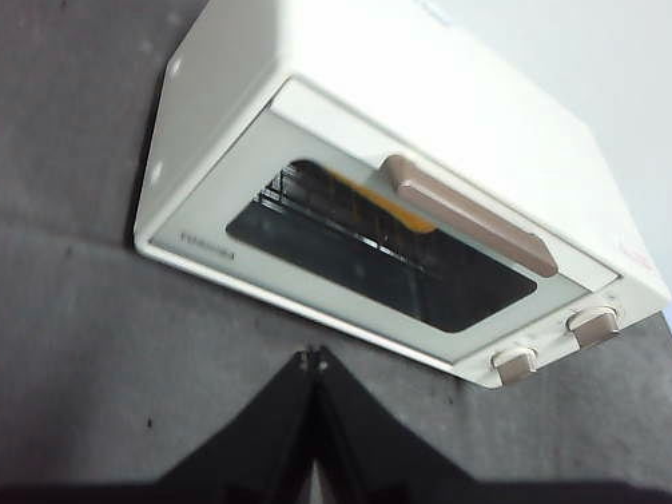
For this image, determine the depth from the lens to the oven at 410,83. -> 0.363 m.
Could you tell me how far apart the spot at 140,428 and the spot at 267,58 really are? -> 0.221 m.
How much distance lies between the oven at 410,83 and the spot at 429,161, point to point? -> 0.056 m.
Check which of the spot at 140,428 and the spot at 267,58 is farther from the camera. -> The spot at 140,428.
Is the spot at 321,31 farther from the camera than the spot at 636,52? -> No.
